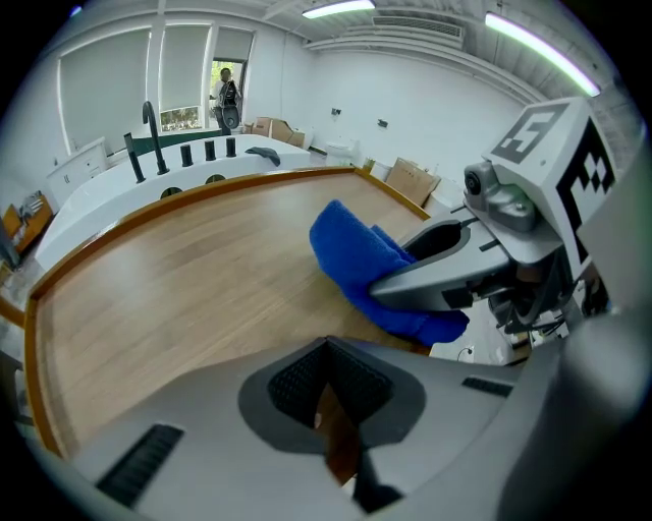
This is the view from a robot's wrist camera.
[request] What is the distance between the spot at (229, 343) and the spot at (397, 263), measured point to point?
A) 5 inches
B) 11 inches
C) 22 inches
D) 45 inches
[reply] A)
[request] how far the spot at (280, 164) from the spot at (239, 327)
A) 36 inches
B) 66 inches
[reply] A)
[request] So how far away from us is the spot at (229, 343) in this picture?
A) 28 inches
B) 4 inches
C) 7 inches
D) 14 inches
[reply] B)
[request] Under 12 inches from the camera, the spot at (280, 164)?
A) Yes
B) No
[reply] B)
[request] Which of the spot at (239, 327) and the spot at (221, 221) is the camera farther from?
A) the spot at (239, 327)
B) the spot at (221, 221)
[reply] B)
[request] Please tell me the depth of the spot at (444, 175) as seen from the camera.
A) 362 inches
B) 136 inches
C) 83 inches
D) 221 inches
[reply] C)
